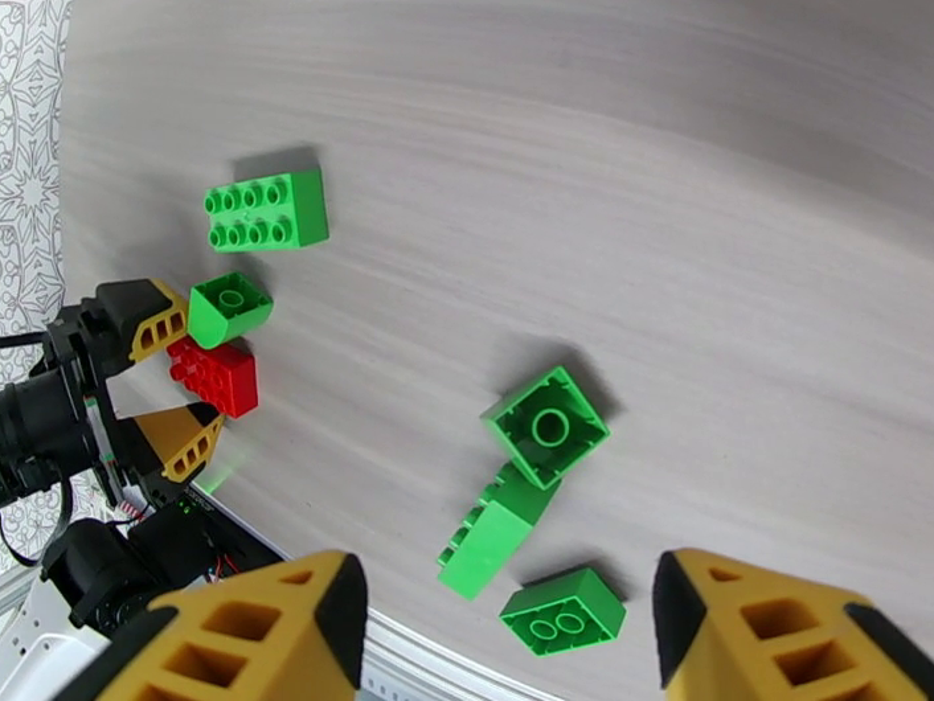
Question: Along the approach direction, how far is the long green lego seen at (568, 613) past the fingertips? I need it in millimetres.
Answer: 71mm ahead.

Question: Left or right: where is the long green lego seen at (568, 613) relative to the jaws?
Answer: The answer is right.

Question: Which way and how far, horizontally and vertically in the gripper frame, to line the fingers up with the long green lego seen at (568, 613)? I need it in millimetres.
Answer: Move the gripper 18mm to the right and 130mm down.

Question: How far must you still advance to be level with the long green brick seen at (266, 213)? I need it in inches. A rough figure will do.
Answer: Around 6in forward.

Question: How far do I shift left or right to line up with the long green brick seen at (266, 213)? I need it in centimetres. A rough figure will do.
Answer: 11cm to the left, more or less.

